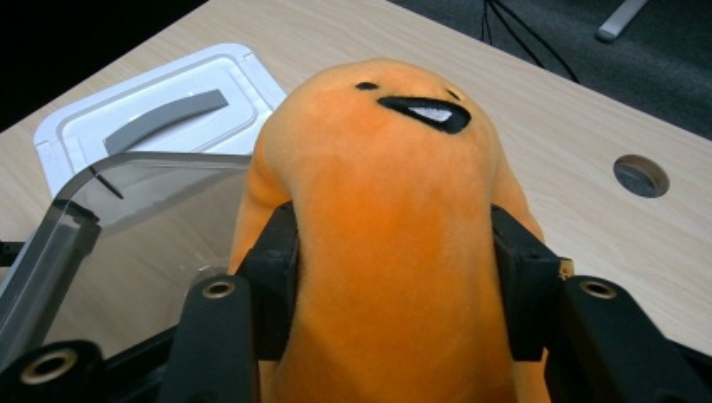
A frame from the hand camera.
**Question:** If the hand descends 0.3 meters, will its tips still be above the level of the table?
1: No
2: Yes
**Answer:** 1

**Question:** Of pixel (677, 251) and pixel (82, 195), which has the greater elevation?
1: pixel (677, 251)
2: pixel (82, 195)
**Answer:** 2

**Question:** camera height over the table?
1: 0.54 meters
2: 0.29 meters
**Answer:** 2

